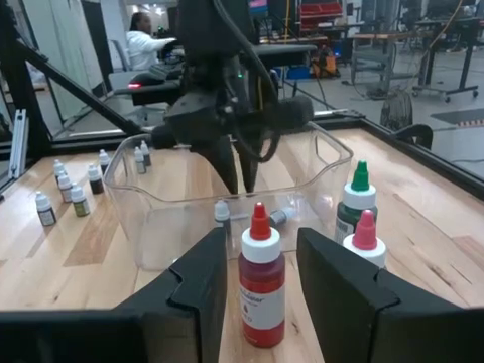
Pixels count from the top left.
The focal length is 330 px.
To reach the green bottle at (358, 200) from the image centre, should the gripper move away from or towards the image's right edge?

towards

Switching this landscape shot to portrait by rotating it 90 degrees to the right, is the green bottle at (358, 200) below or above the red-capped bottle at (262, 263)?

below

